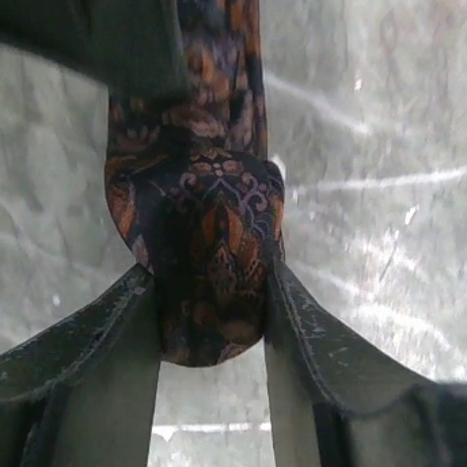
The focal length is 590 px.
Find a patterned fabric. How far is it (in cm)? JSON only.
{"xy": [194, 183], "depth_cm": 13.3}
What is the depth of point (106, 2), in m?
0.14
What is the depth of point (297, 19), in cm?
18.8
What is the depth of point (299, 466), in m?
0.07
